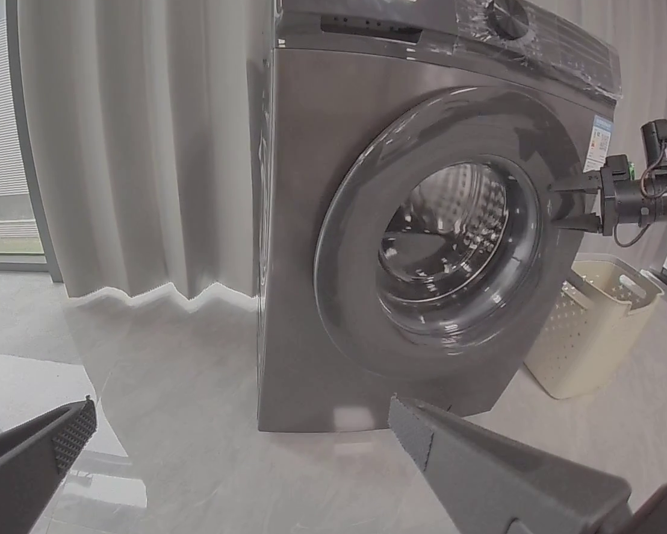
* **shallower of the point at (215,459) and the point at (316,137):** The point at (316,137)
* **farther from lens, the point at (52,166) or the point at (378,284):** The point at (52,166)
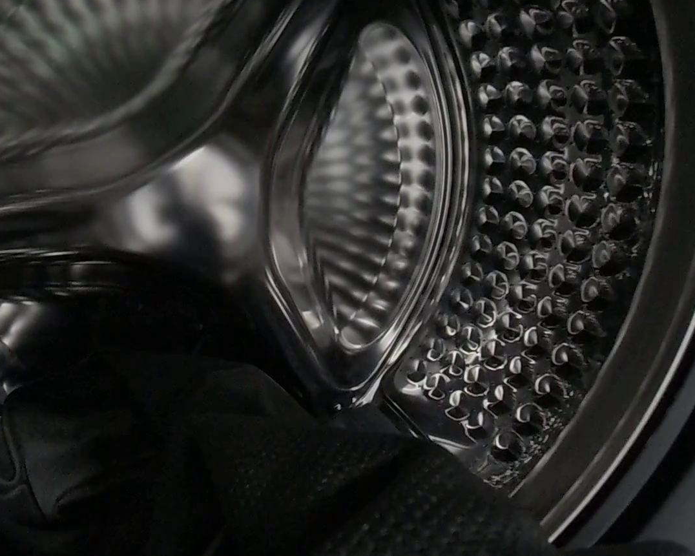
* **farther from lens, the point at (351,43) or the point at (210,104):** The point at (351,43)
